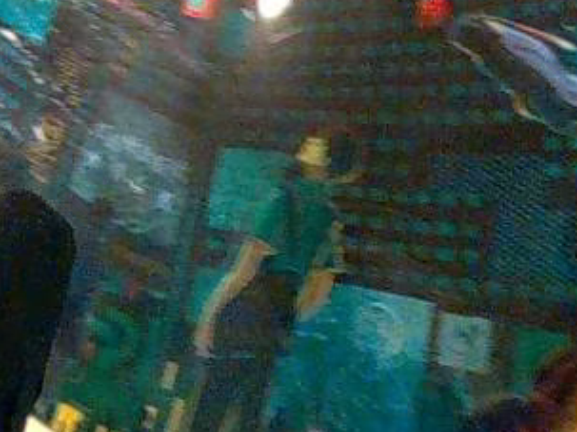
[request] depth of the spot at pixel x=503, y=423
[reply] About 4.4 inches.
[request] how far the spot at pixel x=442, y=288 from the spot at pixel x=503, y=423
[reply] About 0.8 inches.
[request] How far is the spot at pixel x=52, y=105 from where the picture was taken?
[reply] About 6.0 inches.
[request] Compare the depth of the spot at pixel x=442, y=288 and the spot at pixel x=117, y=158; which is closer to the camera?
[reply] The spot at pixel x=442, y=288.
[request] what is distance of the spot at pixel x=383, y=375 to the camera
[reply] About 4.7 inches.
